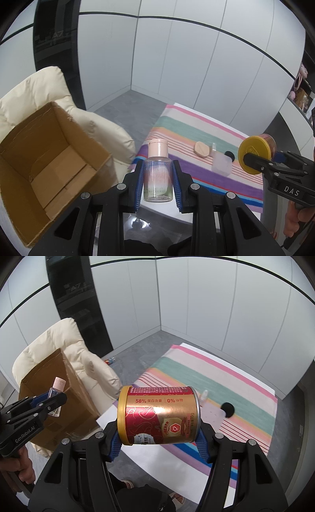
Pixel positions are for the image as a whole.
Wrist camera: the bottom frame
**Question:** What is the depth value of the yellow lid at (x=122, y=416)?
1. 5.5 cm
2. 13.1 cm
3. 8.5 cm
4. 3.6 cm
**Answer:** 3.

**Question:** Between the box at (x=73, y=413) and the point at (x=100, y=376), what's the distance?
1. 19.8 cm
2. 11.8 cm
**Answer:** 1.

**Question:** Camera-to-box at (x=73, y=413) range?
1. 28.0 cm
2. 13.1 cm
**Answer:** 1.

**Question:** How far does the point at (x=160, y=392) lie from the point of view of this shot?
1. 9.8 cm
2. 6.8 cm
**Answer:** 1.

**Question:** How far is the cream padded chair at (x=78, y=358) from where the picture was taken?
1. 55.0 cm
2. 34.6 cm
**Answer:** 1.

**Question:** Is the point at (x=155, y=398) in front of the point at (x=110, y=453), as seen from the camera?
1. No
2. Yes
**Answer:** 1.

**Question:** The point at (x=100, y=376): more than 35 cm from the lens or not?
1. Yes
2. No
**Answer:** 1.

